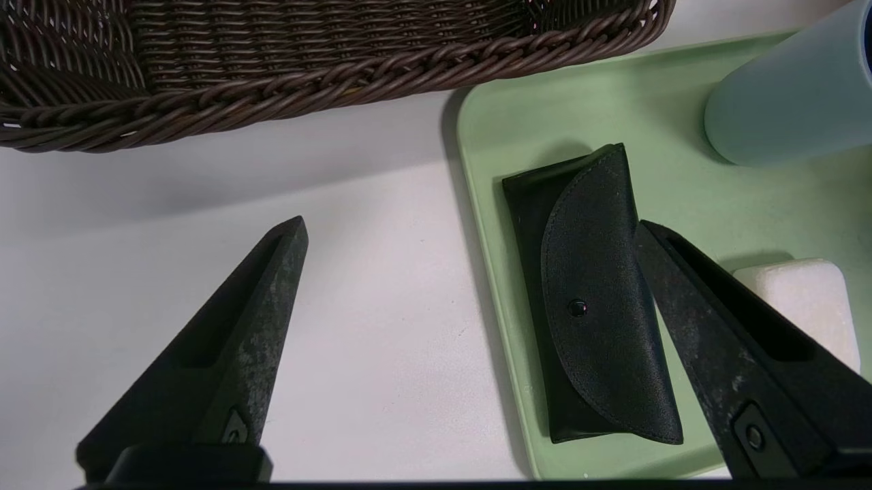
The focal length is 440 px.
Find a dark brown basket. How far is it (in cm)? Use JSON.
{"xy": [131, 73], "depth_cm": 23.3}
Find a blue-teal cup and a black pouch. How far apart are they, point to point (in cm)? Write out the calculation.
Blue-teal cup: pixel (788, 107), depth ~ 23.2 cm
Black pouch: pixel (610, 395), depth ~ 24.2 cm
Gap across the image ~ 18.2 cm
Depth gap = 24.2 - 23.2 = 1.0 cm
Straight-line distance = sqrt(gap across the image**2 + depth gap**2) = sqrt(18.2**2 + 1.0**2) = 18.2 cm
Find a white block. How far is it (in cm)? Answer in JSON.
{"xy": [798, 284], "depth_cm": 26.8}
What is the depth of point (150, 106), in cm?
16.0
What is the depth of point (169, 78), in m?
0.24
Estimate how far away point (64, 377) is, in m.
0.24
